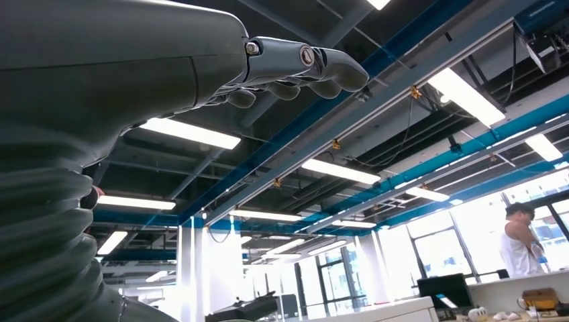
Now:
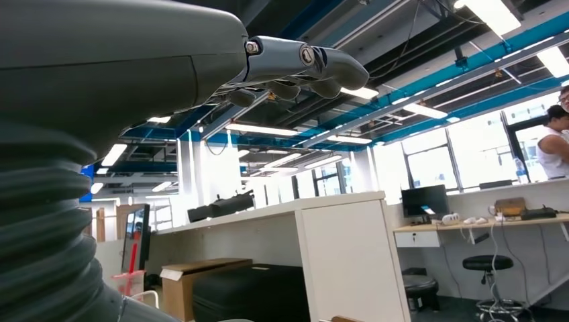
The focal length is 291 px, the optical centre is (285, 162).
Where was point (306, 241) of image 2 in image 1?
out of view
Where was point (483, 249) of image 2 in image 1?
out of view
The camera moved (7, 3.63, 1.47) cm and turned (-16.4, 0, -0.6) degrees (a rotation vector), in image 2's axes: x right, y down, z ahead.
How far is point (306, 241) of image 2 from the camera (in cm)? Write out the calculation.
In image 1: out of view, so can't triangulate
Depth ≈ 40.9 cm
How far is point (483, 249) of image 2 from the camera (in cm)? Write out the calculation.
In image 1: out of view, so can't triangulate
Depth ≈ 228.0 cm
